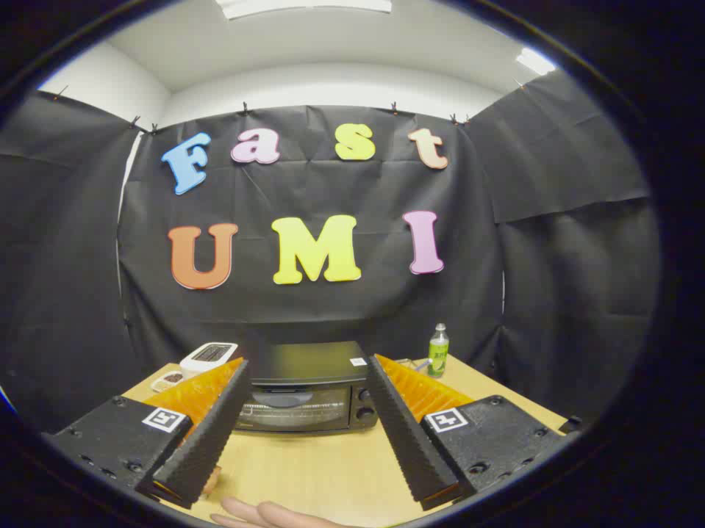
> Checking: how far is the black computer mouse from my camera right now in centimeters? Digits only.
No black computer mouse visible
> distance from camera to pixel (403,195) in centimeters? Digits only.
103.4
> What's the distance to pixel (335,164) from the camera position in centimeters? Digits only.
101.7
